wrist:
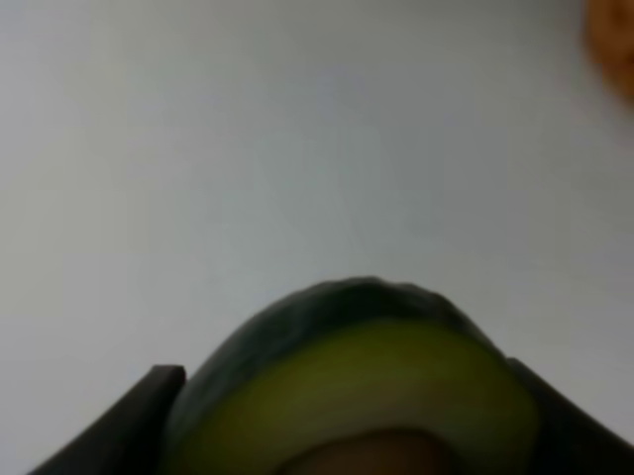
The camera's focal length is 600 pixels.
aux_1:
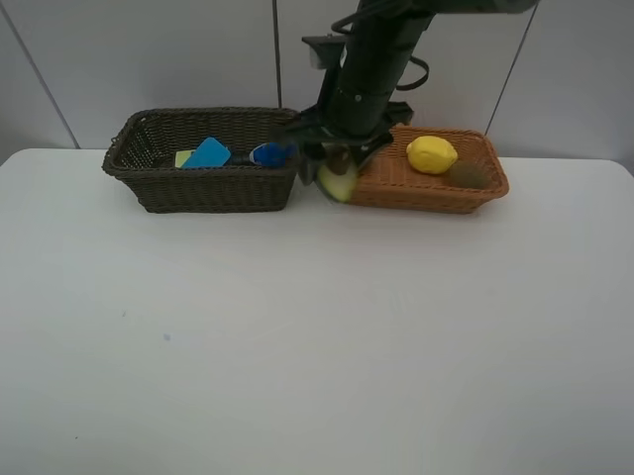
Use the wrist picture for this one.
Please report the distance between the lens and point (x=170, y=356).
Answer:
278 millimetres
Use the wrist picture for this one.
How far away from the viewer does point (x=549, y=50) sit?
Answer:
248 millimetres
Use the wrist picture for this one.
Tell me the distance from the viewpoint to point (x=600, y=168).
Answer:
253 millimetres
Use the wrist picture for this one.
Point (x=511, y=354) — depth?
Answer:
266 millimetres
